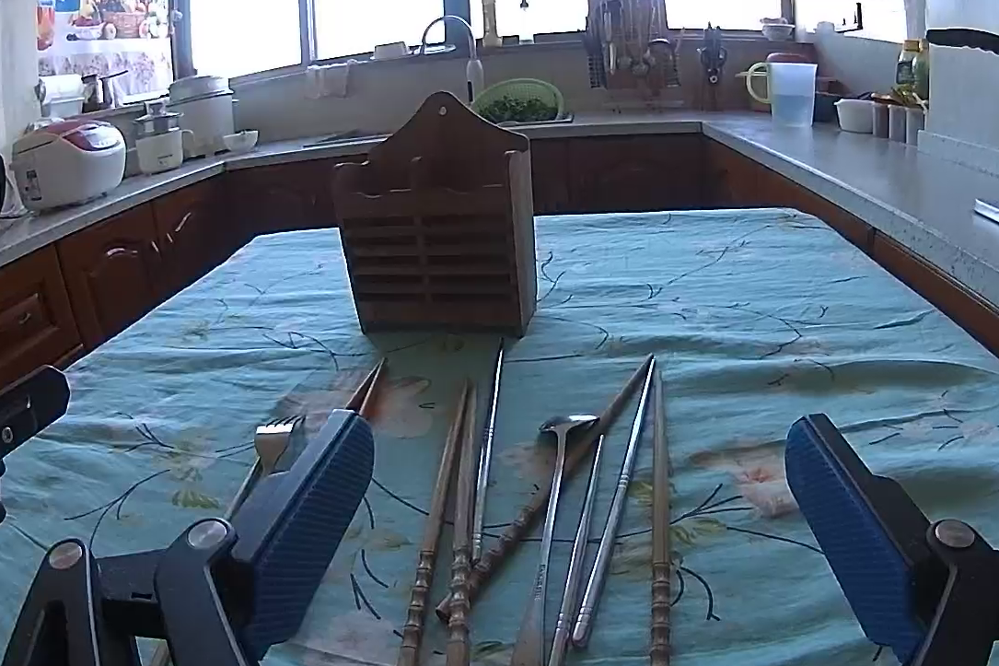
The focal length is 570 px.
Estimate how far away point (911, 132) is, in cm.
99.8
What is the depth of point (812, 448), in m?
0.10
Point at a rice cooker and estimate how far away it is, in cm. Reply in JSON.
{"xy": [203, 99], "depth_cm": 166.3}
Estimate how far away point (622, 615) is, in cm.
18.8
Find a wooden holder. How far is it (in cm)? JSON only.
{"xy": [437, 207], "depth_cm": 41.0}
